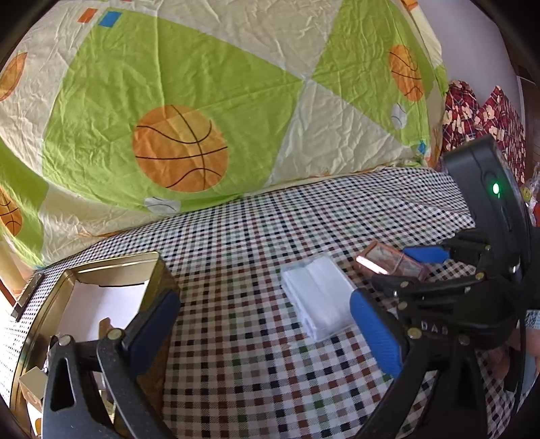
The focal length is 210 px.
| viewer distance to the spot at pixel (394, 147) | 15.5 inches. |
| closer one (the spot at pixel (369, 324), the spot at pixel (269, 68)) | The spot at pixel (369, 324). |
| farther from lens, the spot at pixel (98, 325) or the spot at pixel (194, 69) | The spot at pixel (194, 69). |
| est. distance the spot at pixel (394, 147) to the spot at pixel (194, 310) | 20.3 inches. |
| the spot at pixel (109, 109) depth from viewpoint | 8.5 inches. |
| the spot at pixel (194, 310) depth estimate | 7.6 inches. |
